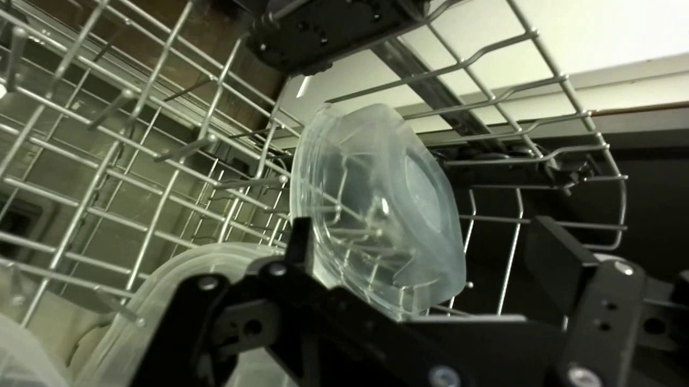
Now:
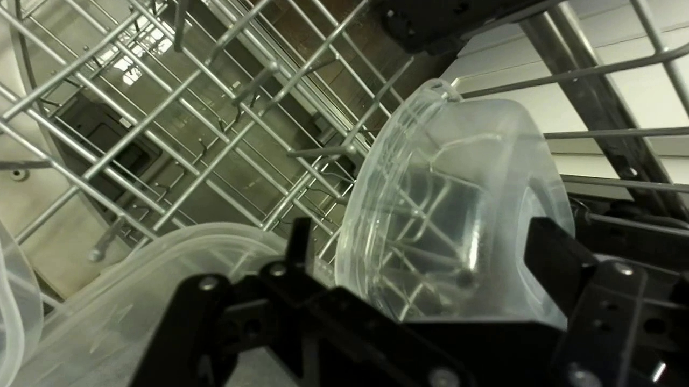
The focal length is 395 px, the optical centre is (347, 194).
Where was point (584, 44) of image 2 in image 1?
[414, 56]
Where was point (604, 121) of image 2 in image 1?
[436, 98]
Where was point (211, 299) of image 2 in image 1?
on the gripper
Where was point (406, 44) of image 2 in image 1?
[283, 70]
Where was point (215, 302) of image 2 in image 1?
on the gripper
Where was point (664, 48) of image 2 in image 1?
[461, 59]
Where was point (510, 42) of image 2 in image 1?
hidden
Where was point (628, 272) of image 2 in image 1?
on the gripper
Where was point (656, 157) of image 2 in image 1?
[475, 116]
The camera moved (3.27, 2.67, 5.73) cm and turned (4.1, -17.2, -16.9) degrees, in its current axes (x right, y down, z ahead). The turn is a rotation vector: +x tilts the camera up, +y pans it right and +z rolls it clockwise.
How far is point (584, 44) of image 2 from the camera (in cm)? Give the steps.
Same point in image 1: (414, 56)
Lens distortion: small
Without the rotation = (414, 56) rotated by (-4.1, 17.2, 16.9) degrees = (581, 119)
Disparity in y = 119 − 44 = 75 px
Pixels from centre = 119 − 194 = -75 px
Depth = (focal length × move down − pixels from centre × move ahead) / disparity = (395 × 2.67 − (-75) × 5.73) / 75 = (1054.65 − (-429.75)) / 75 = 1484.4 / 75 = 19.8 cm
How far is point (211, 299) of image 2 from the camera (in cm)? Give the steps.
Same point in image 1: it moves with the camera, so can't triangulate
Depth by eye ≈ 10.1 cm
